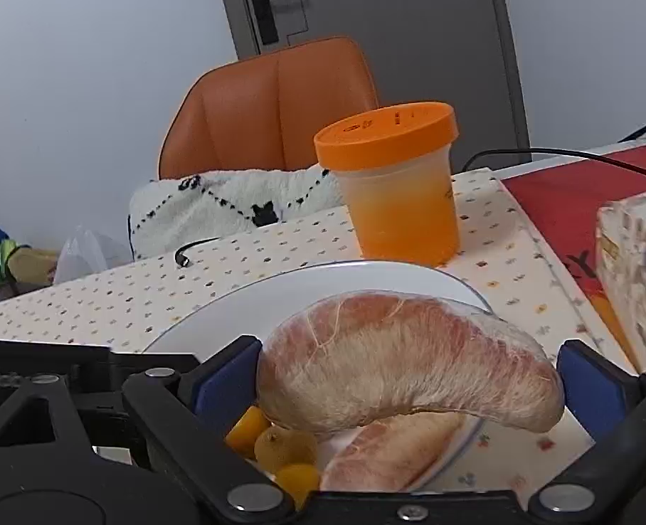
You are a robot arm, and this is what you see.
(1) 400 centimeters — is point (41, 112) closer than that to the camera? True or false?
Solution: true
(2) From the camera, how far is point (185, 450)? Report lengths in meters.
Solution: I'd say 0.071 meters.
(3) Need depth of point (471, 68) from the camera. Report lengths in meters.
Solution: 1.578 meters, roughly.
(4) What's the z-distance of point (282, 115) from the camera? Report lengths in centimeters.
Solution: It's roughly 93.9 centimeters from the lens.
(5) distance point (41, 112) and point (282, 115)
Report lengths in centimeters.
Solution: My estimate is 116.7 centimeters.
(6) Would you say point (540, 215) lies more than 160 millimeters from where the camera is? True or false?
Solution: true
